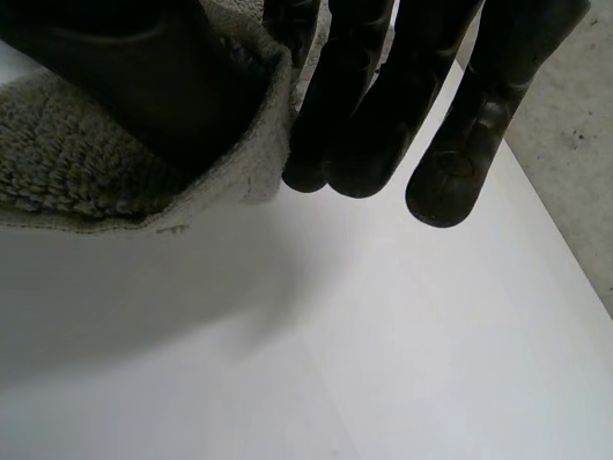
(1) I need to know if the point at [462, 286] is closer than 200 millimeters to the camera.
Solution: nope
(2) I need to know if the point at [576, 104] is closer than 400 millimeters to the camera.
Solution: nope
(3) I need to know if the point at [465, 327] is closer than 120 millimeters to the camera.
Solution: nope
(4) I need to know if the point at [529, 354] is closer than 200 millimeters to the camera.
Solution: nope
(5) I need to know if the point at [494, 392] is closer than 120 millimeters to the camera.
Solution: nope
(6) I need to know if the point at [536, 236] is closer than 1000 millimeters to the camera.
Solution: yep
